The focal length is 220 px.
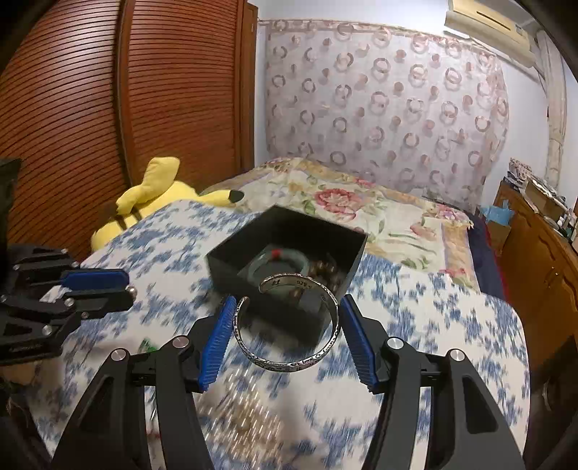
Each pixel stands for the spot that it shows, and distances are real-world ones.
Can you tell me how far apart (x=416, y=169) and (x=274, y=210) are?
1.897m

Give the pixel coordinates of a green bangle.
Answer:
[278, 262]

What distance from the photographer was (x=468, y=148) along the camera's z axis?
4.218ft

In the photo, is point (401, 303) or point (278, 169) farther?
point (278, 169)

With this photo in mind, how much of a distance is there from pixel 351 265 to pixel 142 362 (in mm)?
238

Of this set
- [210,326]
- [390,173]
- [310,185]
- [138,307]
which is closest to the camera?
[210,326]

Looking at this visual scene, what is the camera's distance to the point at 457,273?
651 mm

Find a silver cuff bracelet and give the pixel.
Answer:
[289,325]

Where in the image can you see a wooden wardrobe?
(108, 108)

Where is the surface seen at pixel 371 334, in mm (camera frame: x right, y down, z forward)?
(35, 38, 82)

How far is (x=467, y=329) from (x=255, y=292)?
0.257 metres

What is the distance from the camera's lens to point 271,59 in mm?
1618

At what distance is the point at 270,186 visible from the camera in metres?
1.099

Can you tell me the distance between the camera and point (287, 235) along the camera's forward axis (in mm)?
298

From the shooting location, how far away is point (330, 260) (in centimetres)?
27.2

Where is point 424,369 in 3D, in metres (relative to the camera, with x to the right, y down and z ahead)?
(0.050, 0.046, 0.061)

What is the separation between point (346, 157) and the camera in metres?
1.904

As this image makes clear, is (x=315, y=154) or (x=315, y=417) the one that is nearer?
(x=315, y=417)

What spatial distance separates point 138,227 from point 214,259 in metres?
0.256

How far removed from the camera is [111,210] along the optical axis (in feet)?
1.549
